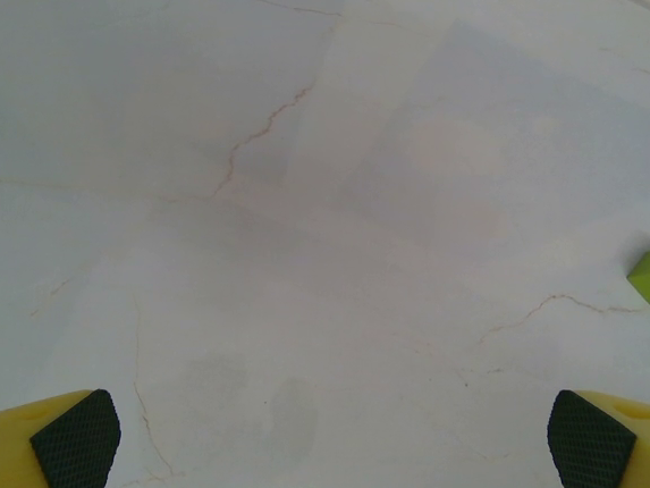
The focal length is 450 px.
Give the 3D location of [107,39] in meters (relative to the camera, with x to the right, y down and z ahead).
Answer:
(-0.130, -0.122, 0.264)

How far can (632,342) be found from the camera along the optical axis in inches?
11.44

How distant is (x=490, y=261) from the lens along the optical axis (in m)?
0.282

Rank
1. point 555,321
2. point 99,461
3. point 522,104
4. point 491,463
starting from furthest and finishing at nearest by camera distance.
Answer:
1. point 522,104
2. point 555,321
3. point 491,463
4. point 99,461

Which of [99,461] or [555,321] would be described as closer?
[99,461]

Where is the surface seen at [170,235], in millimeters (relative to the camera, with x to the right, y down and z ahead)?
(-83, -5, 241)

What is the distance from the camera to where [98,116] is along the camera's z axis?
0.820 feet

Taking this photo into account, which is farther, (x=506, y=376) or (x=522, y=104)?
(x=522, y=104)

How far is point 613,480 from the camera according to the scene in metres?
0.074

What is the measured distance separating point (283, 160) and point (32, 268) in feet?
0.472

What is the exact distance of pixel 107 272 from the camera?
0.228 meters

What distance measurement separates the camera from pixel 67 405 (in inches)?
3.21

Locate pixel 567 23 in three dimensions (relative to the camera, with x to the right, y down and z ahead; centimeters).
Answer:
(19.9, -18.1, 36.2)

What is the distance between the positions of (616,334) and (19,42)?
0.406 m

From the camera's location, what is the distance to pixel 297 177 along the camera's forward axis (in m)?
0.267

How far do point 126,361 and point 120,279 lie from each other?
0.136 feet

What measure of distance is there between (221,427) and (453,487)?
12.8 cm

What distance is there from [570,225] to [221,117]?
0.793ft

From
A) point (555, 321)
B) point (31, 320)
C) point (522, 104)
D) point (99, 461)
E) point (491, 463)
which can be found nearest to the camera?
point (99, 461)

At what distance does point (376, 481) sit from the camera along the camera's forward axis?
23.0 cm

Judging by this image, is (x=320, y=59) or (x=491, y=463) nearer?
(x=491, y=463)

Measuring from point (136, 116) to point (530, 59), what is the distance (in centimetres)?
28.7

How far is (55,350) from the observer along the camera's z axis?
213 millimetres
